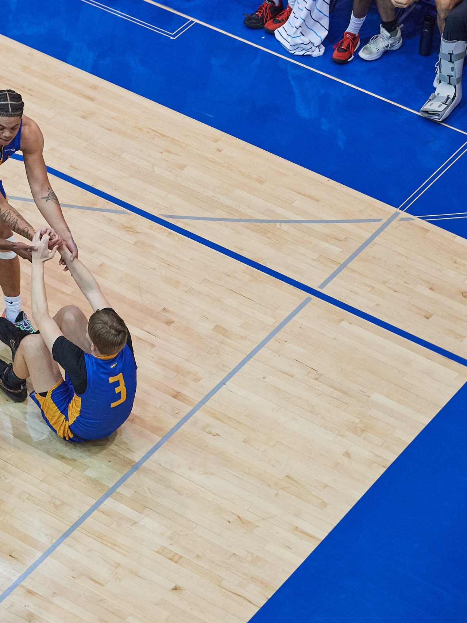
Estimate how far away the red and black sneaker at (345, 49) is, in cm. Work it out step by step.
Opposite edges: (352, 32), (338, 63)
Physical size parallel to the image plane ≈ 32.1 cm
Apparent size = √((352 − 338)² + (63 − 32)²) = 34 px
Focal length ≈ 1810 px
Distance = focal length × physical size / apparent size = 1810 × 32.1 / 34 = 1708.9 cm
